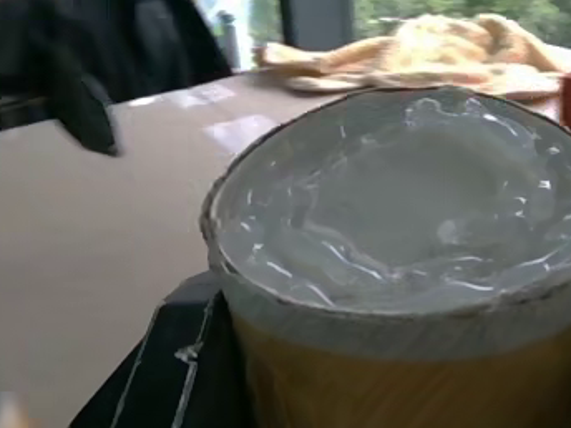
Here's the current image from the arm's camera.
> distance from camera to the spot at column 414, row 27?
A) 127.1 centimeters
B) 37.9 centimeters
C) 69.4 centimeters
C
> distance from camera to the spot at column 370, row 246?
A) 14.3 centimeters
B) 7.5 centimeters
B
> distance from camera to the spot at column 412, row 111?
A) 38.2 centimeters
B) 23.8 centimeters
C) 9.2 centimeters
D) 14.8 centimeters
C
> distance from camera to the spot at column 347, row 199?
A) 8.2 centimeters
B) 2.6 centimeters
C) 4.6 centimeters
A
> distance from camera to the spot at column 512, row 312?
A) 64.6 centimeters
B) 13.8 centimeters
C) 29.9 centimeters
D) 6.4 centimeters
D
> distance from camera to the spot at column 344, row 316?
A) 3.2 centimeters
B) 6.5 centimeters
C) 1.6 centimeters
B
